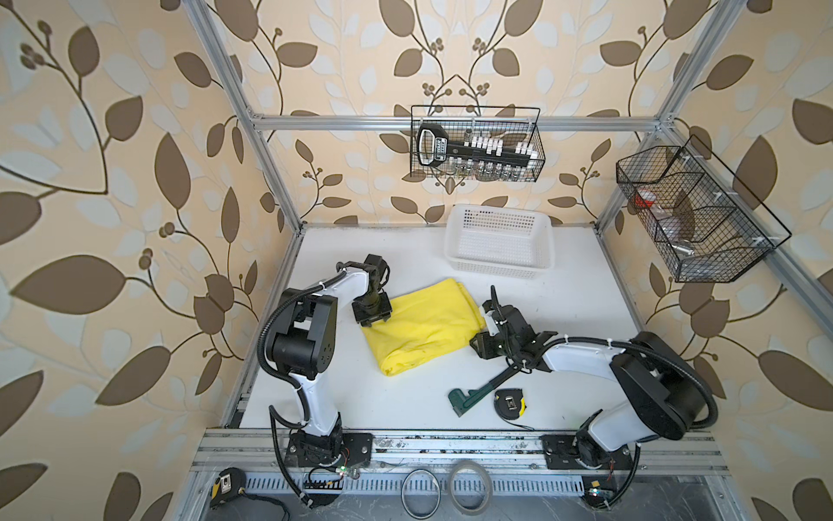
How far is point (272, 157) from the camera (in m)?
1.044
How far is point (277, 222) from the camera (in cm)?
115.4
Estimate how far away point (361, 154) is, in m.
1.036
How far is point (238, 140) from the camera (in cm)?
92.7
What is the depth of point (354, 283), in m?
0.656
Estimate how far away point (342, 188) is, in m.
1.130
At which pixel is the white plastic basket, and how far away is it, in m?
(490, 239), 1.183 m
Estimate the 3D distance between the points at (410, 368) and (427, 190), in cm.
60.7
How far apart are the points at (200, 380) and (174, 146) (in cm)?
54.0
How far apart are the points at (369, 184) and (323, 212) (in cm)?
23.2
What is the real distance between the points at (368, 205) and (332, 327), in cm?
72.9
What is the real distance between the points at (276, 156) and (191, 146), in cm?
30.8
